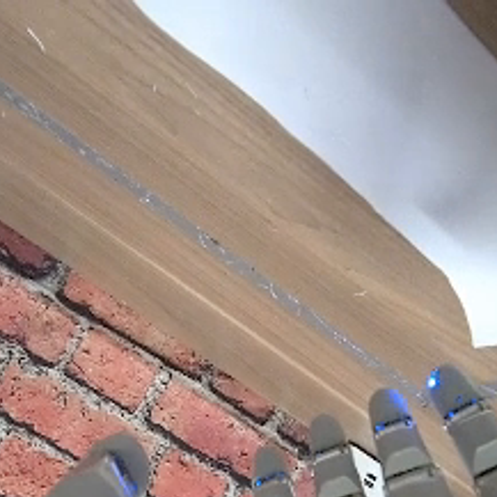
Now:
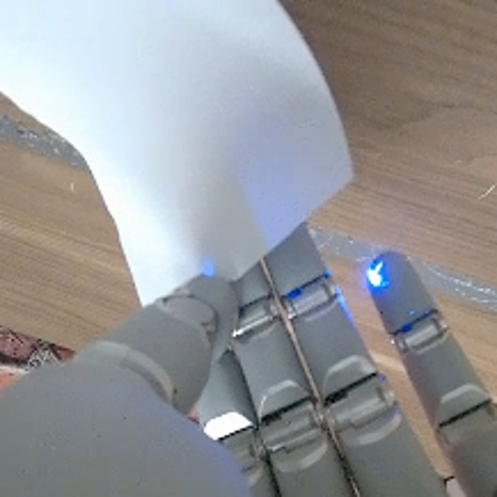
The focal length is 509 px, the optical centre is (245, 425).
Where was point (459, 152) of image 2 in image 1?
[340, 261]
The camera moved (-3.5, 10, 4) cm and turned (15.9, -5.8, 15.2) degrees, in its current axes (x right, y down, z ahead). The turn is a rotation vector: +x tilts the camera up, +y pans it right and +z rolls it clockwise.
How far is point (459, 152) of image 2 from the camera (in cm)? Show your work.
In image 1: (340, 261)
Lens distortion: small, but non-square pixels can throw off triangulation
Estimated depth ≈ 24.2 cm
